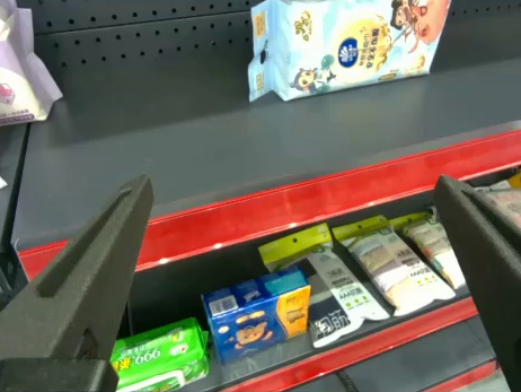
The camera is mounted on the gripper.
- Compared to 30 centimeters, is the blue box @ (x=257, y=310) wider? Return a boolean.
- False
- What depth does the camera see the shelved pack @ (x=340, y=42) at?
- 39.6 centimeters.
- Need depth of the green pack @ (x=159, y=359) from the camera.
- 53.3 centimeters.
